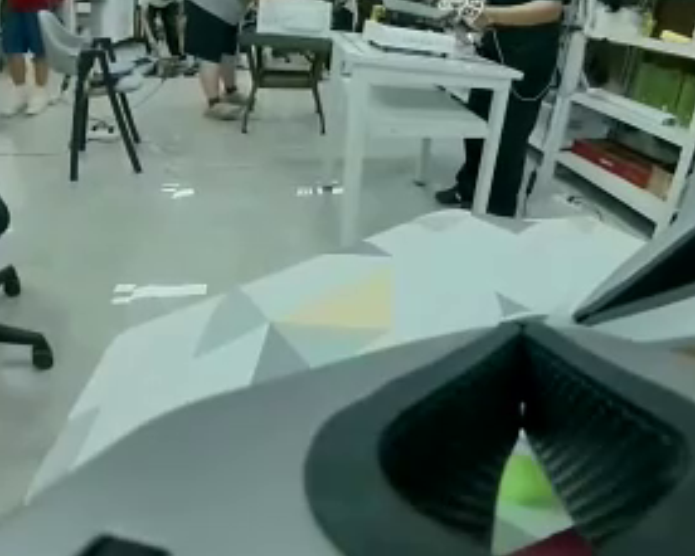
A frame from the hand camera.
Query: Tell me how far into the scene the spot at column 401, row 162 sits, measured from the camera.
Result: about 91 in
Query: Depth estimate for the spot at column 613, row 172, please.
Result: about 73 in
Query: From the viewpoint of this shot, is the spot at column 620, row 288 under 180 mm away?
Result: yes
